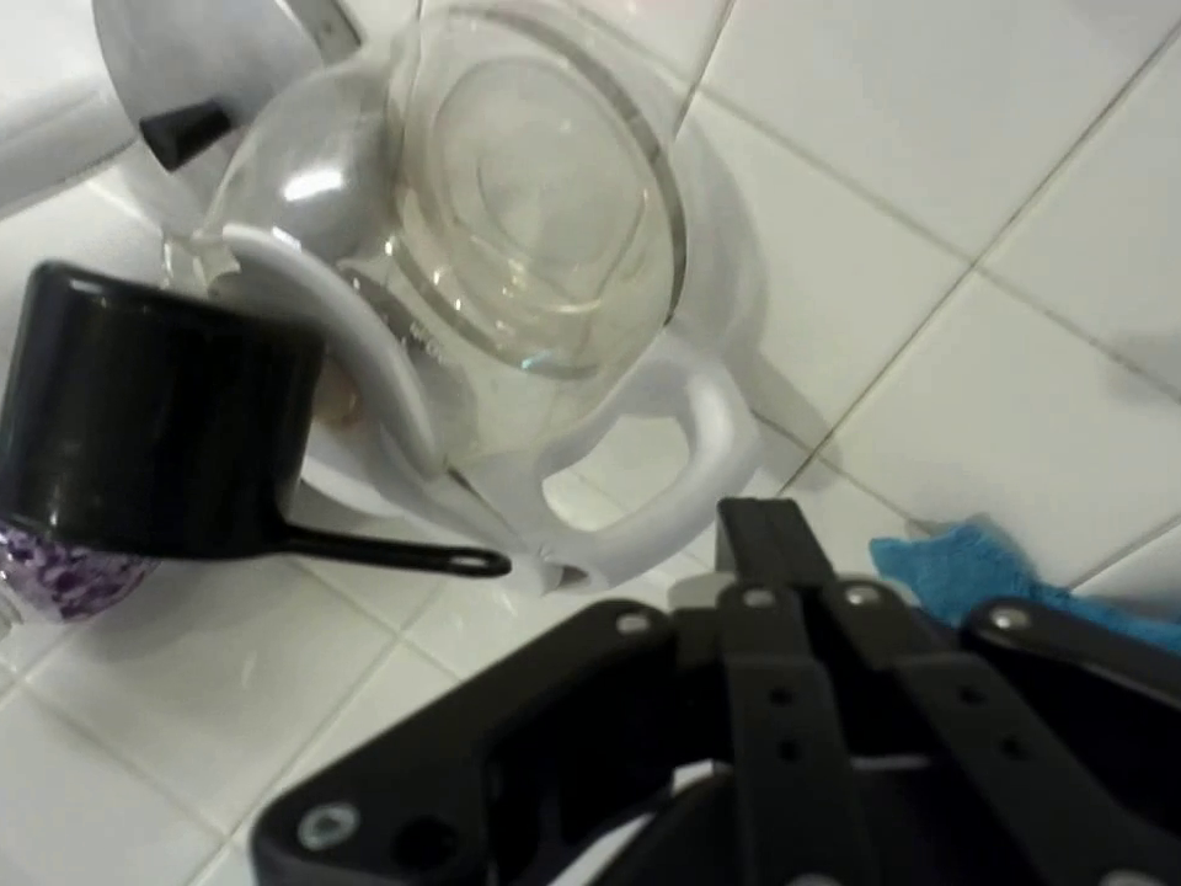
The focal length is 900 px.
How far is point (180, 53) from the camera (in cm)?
36.1
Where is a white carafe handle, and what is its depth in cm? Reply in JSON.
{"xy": [712, 450], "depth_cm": 32.4}
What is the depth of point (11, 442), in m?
0.21
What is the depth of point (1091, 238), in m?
0.27
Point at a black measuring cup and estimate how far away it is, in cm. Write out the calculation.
Position in the image: (154, 425)
Edges: (236, 559), (293, 323)
Span in pixels = √((293 − 236)² + (559 − 323)²) = 243 px
Actual span ≈ 6.1 cm
Distance from the camera = focal length × actual span ÷ span in pixels = 900 × 6.1 ÷ 243 = 22.6 cm
